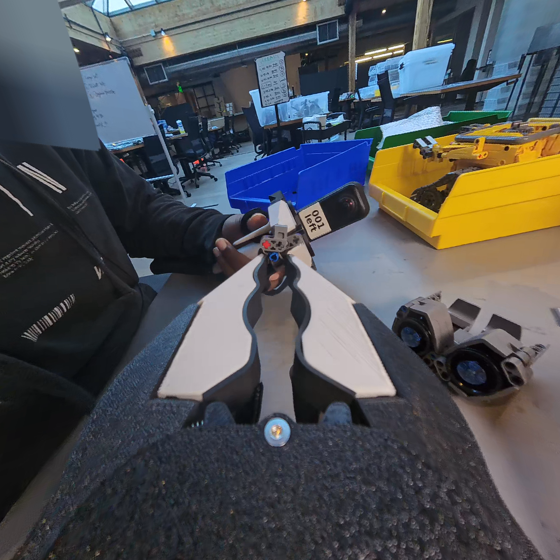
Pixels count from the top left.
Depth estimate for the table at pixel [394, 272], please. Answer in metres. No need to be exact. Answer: The depth of the table at pixel [394, 272] is 0.30 m.
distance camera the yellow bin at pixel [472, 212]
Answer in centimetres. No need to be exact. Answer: Looking through the camera, the yellow bin at pixel [472, 212] is about 29 cm away.
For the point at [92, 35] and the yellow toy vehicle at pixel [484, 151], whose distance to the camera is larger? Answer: Of the point at [92, 35] and the yellow toy vehicle at pixel [484, 151], the one sitting further away is the point at [92, 35].
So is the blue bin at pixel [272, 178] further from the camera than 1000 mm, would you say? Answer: No.
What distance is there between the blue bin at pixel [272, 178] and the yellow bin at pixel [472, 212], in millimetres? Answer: distance from the blue bin at pixel [272, 178] to the yellow bin at pixel [472, 212] is roughly 452 mm
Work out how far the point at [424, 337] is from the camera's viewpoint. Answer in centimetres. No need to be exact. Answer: The camera sees the point at [424, 337] at a depth of 18 cm.
